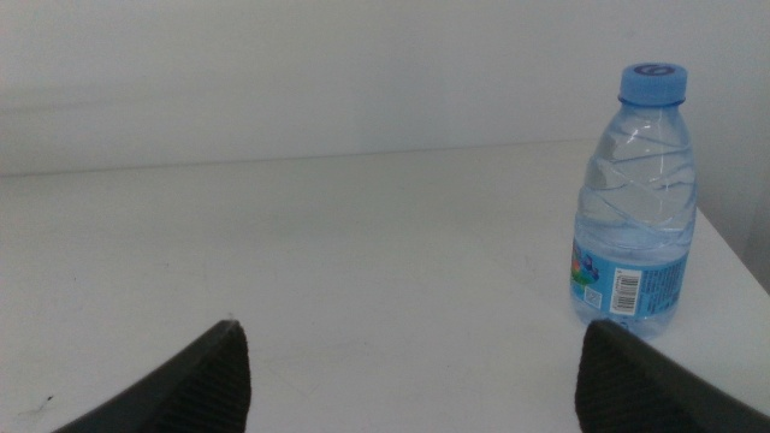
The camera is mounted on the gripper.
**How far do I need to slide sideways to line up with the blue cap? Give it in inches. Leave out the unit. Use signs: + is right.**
5.0

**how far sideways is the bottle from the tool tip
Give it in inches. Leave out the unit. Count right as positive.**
5.1

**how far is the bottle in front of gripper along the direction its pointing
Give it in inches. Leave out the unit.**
7.1

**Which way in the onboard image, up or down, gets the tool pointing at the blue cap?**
up

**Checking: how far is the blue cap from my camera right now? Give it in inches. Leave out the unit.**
10.6

